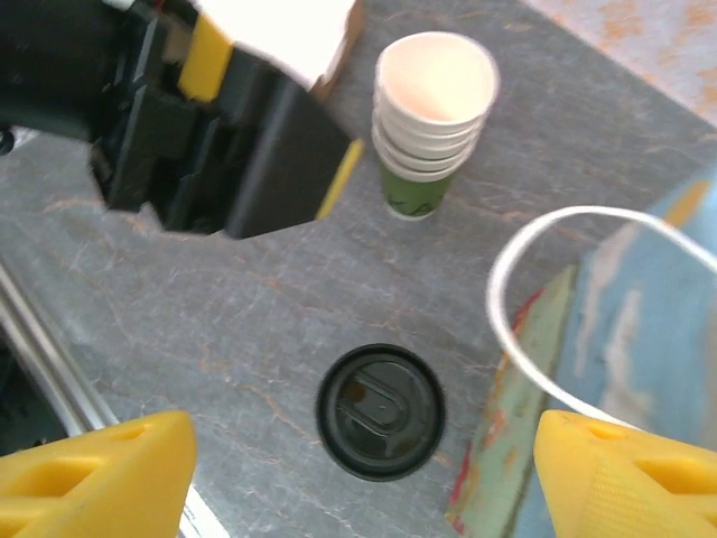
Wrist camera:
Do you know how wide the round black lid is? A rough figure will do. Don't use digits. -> Eighty-four millimetres
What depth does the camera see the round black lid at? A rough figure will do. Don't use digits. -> Two hundred eighty-five millimetres
